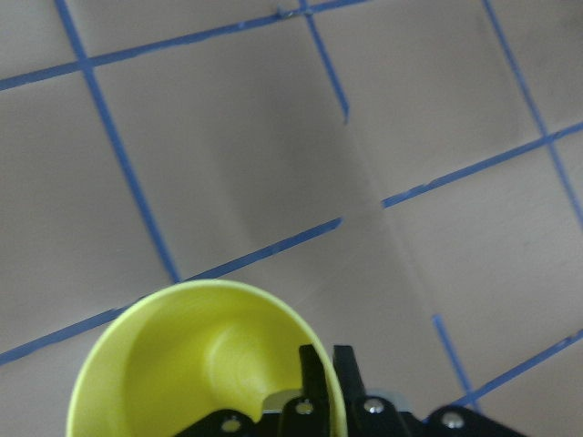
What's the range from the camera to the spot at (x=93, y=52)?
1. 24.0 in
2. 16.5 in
2.

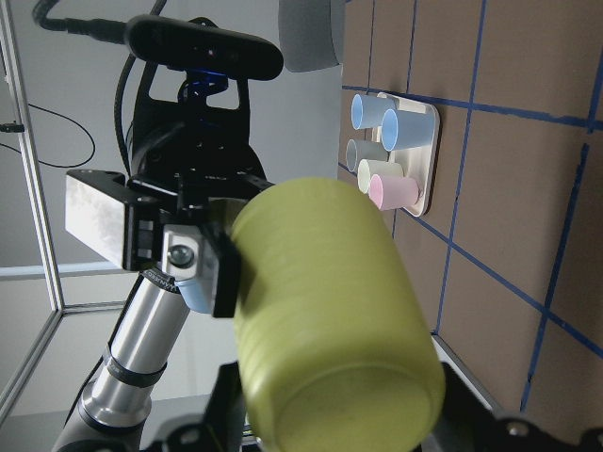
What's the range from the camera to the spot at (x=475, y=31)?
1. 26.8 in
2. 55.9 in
1.

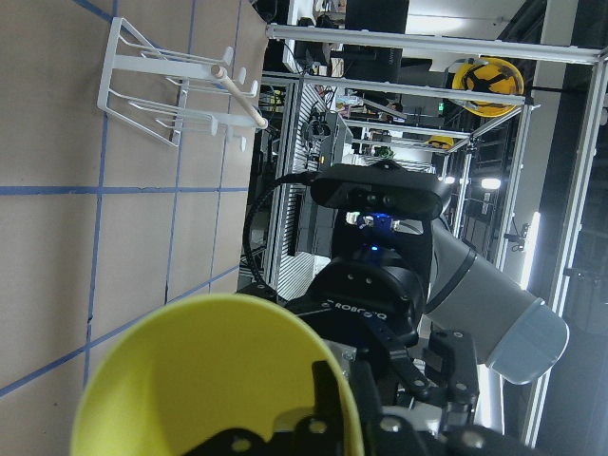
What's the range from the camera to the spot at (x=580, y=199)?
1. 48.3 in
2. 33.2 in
1.

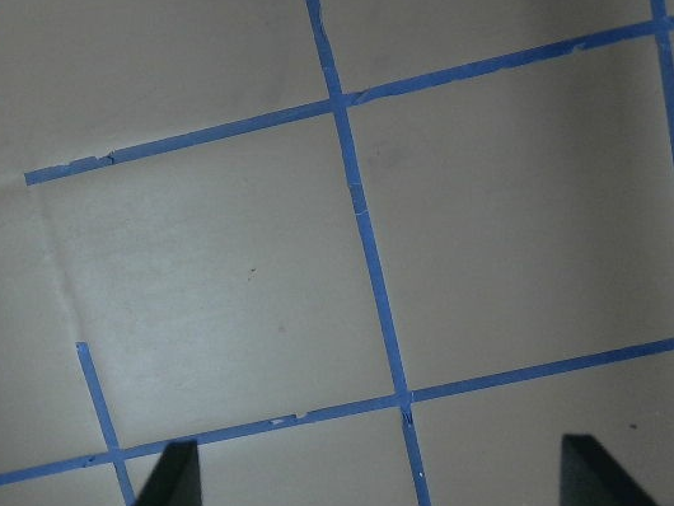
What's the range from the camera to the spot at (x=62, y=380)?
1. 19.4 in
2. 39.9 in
1.

